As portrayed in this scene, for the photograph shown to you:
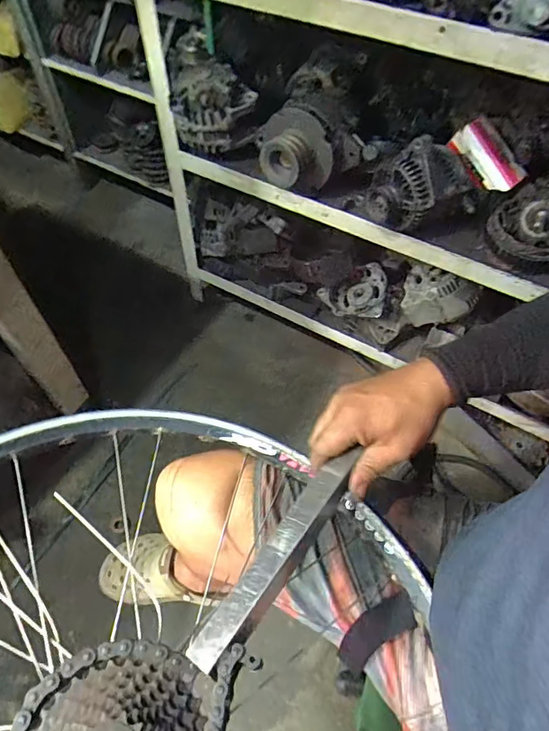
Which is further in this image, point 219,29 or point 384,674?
point 219,29

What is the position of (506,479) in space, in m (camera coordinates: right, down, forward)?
(0.501, 0.247, 1.044)

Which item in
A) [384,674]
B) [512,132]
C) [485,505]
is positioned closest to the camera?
[384,674]

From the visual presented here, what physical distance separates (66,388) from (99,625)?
476mm

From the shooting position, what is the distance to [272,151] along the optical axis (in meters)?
0.844

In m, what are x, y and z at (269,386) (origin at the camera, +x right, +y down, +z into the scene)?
(-0.011, 0.052, 1.181)

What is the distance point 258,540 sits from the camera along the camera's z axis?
45.5 cm

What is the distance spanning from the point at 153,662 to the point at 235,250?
94.8 cm

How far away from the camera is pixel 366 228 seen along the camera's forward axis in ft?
2.856

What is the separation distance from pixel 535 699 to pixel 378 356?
2.788ft

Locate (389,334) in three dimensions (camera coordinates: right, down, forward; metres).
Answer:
(0.258, -0.071, 1.080)

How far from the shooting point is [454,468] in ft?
3.511

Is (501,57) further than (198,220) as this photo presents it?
No

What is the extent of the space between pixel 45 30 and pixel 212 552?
145.6 cm

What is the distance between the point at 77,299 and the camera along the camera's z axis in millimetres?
1479

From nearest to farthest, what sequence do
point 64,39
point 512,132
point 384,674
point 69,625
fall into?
point 384,674, point 512,132, point 69,625, point 64,39

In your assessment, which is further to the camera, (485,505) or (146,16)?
(146,16)

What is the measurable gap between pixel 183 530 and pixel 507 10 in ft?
2.343

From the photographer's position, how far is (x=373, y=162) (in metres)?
0.854

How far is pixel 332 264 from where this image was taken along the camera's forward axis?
1024mm

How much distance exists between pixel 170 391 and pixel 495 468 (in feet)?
2.462

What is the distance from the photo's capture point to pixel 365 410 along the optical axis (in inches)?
16.87

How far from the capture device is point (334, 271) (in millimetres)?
1027
